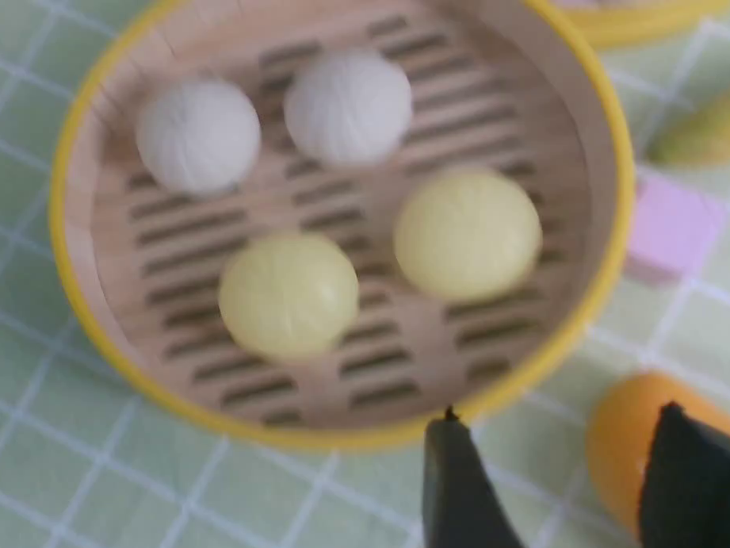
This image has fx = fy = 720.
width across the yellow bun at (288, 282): 5.8 cm
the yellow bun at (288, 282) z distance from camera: 28.6 cm
